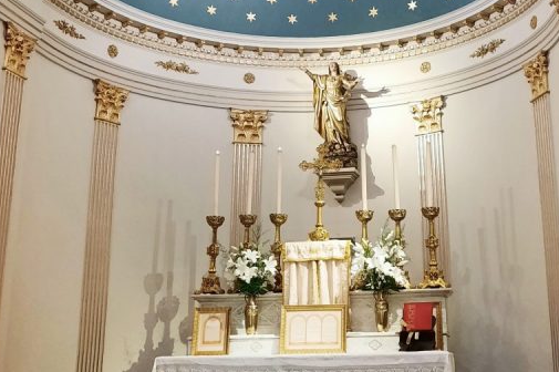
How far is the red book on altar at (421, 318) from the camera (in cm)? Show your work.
Edge pixels: (402, 316), (435, 316)
Real size ≈ 31.4 cm
Apparent size = 435 - 402 = 33 px
Focal length ≈ 840 px
Distance from the camera = focal length · real size / apparent size = 840 · 31.4 / 33 = 799.3 cm
